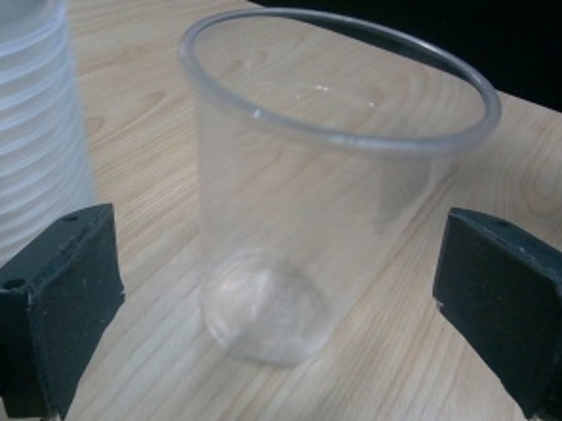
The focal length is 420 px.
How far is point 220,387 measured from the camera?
128mm

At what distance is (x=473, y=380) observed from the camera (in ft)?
0.491

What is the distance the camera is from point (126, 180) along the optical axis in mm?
195

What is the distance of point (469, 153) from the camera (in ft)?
0.905

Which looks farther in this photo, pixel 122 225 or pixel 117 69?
pixel 117 69

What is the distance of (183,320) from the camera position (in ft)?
0.469

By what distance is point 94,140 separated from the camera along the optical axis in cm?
21.4

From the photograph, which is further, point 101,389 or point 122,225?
point 122,225

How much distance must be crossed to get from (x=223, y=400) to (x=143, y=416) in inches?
0.95

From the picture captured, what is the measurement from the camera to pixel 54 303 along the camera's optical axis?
6.5cm

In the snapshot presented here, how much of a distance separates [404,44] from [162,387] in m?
0.125

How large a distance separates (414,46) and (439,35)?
1048 mm

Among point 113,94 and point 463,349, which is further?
point 113,94

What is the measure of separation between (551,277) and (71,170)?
11.1 cm

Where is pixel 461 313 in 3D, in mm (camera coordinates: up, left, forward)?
(-23, -39, 94)

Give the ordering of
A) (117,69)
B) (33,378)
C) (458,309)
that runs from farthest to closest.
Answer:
(117,69) → (458,309) → (33,378)

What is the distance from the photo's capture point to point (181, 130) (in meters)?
0.236

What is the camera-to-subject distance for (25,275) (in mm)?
62

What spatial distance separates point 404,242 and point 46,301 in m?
0.165

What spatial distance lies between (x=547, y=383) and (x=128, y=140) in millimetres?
206

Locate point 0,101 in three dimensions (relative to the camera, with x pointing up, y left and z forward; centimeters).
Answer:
(2.3, 5.8, 8.0)

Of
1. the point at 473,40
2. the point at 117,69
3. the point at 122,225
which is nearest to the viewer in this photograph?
the point at 122,225

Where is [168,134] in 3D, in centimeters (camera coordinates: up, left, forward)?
(4.3, 6.4, 23.0)
